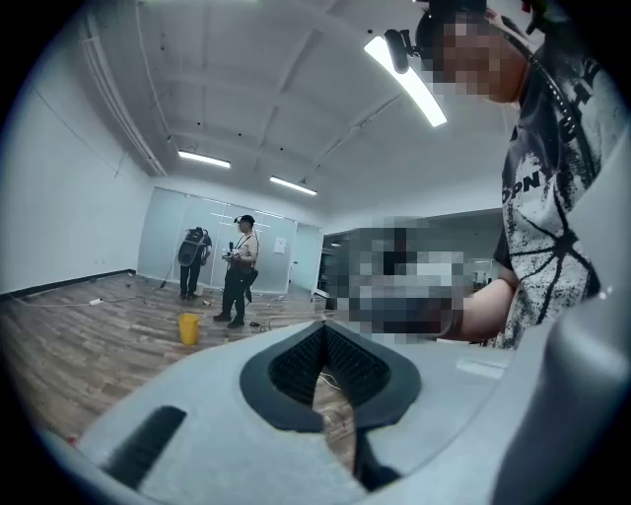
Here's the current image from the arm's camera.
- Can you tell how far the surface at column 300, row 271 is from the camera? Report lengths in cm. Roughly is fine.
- about 509 cm
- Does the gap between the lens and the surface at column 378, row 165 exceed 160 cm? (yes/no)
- yes
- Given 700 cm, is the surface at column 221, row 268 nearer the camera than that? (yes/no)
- yes
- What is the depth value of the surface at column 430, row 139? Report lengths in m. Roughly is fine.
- about 2.10 m
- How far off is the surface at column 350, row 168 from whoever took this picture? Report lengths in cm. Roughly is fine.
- about 366 cm
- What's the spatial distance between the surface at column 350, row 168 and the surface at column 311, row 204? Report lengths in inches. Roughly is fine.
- about 76 in
